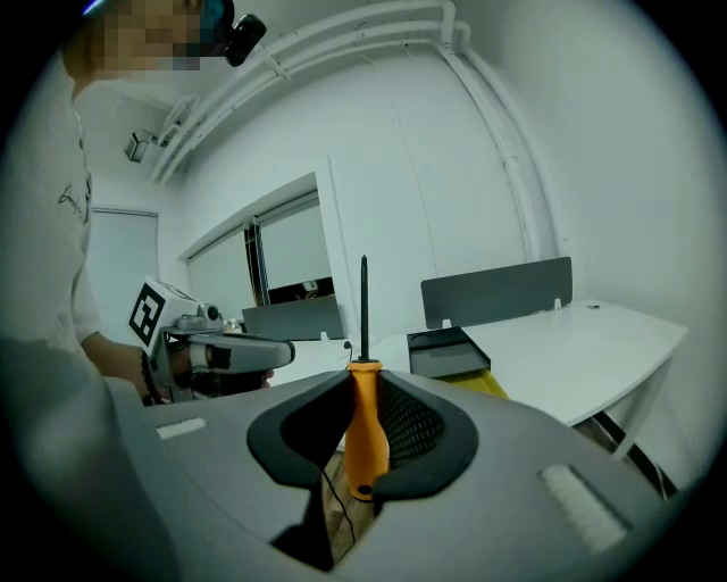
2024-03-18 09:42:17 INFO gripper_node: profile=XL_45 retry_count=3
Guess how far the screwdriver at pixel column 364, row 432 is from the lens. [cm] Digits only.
10.3
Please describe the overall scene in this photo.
A wide fisheye view shows a pale-walled room with white desks, grey divider panels and a window. In the foreground, a gripper holds an upright tool with an orange handle. A person in a light top stands on the left with another handheld device that has a black-and-white marker on it.
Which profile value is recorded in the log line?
The profile recorded in the log line is XL_45.
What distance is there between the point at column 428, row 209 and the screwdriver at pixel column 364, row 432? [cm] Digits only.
93.7
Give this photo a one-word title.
Screwdriver
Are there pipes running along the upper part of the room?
Yes, there are white pipes.
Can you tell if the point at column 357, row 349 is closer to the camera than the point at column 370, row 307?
yes
